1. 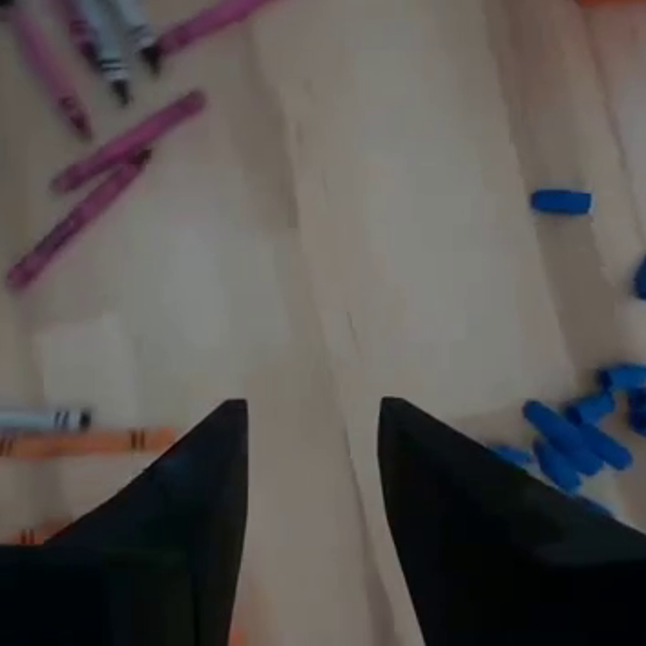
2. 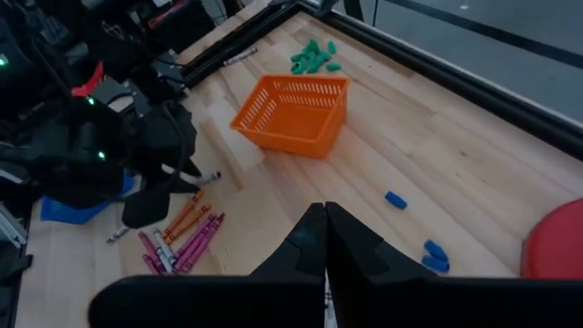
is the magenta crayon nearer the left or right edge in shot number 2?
Left

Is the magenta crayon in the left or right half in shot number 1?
Left

